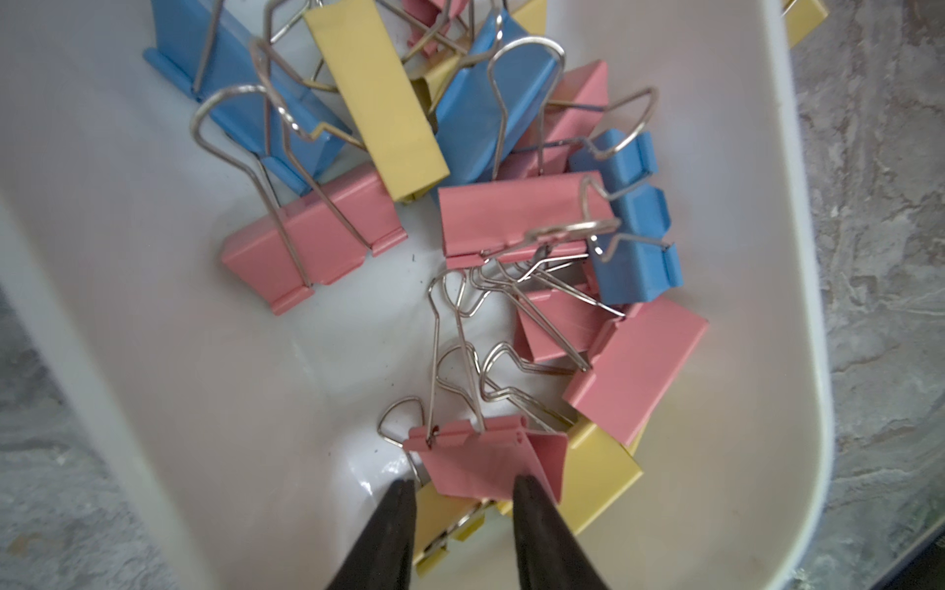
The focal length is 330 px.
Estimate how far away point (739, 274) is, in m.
0.100
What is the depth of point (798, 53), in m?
0.167
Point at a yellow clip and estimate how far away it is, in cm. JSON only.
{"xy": [349, 33], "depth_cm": 8.8}
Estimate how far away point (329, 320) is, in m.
0.117
